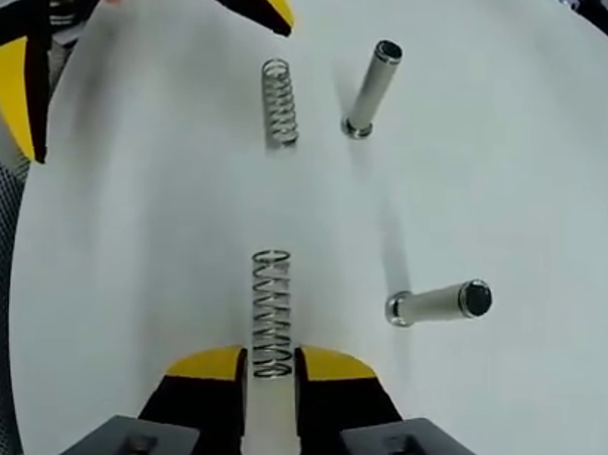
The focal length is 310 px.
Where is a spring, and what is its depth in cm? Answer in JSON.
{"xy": [272, 357], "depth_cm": 11.9}
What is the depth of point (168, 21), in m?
0.198
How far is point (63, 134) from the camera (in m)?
0.164
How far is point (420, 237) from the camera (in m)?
0.138
